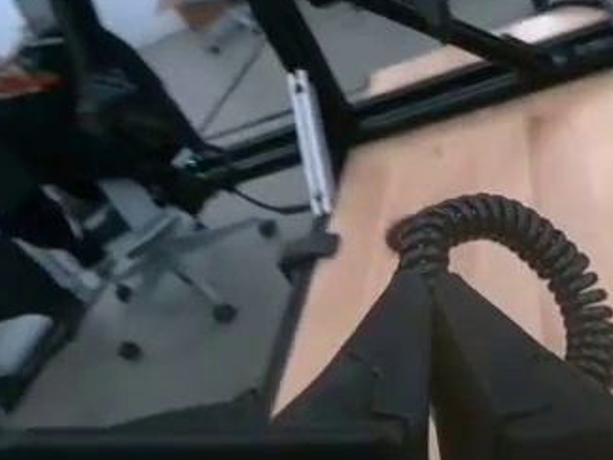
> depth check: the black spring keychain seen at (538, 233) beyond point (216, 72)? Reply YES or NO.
NO.
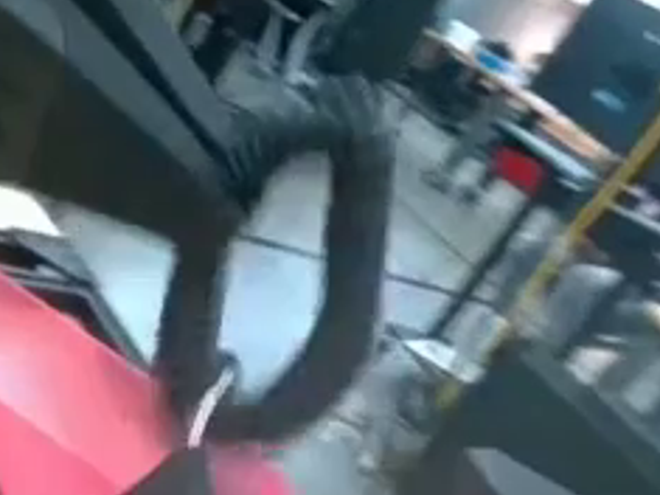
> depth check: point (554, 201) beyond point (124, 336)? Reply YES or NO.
YES.
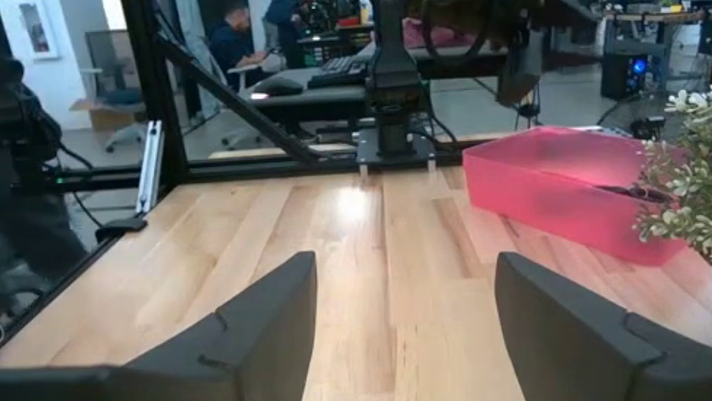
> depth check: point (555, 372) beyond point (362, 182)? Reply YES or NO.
NO.
